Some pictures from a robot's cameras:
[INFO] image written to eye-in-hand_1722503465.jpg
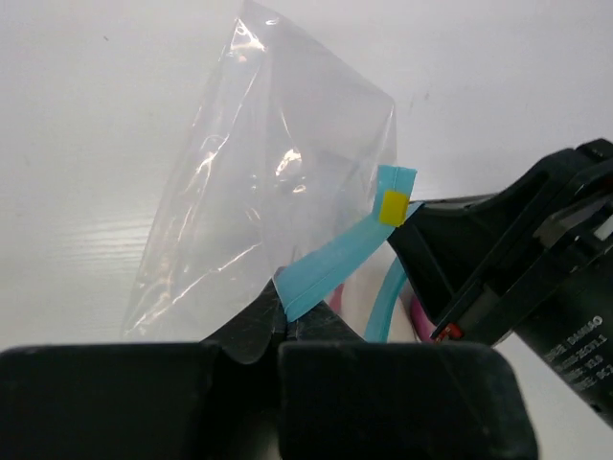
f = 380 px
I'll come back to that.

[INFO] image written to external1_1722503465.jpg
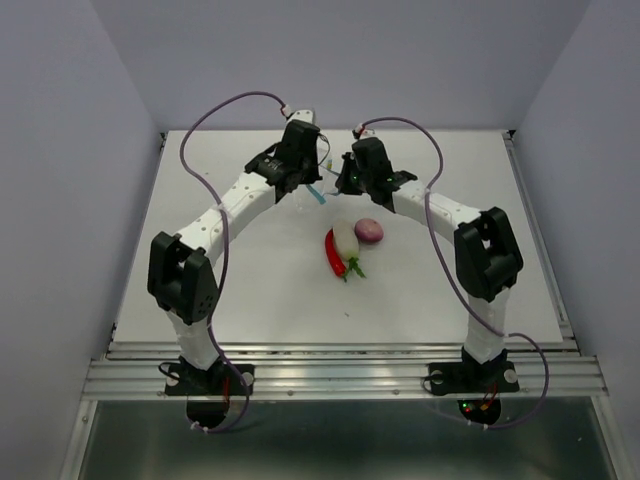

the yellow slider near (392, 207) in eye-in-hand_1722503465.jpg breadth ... 0.011 meters.
